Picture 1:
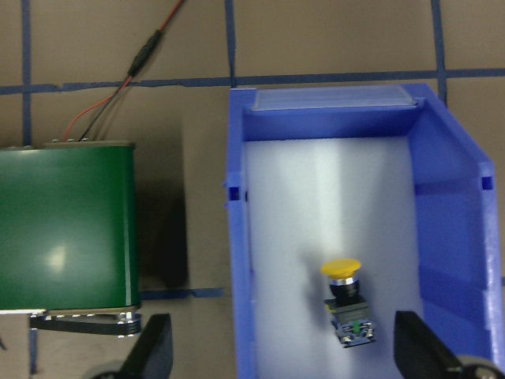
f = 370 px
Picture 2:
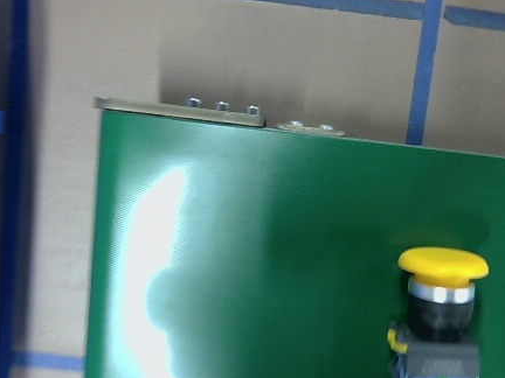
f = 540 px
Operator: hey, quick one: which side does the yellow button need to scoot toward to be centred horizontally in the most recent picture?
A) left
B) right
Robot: A
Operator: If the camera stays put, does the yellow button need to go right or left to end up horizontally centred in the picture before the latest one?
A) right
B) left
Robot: B
